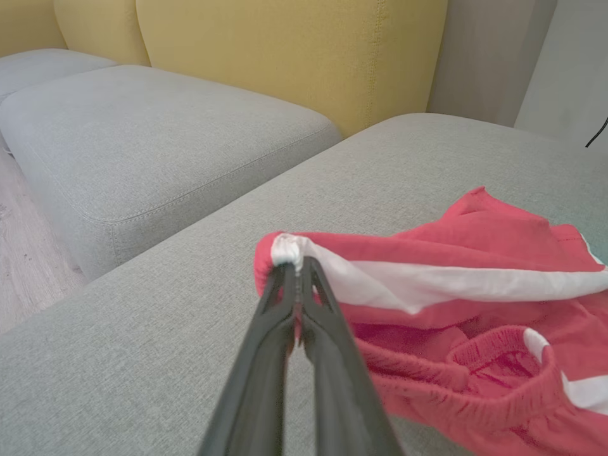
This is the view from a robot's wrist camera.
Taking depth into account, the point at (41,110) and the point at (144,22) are 660mm apart.
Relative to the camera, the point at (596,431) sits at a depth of 140mm.
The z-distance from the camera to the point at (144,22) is 1212mm.
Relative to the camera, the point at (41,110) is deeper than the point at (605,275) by 566mm.
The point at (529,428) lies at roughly 138mm from the camera.
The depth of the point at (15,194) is 1180mm.
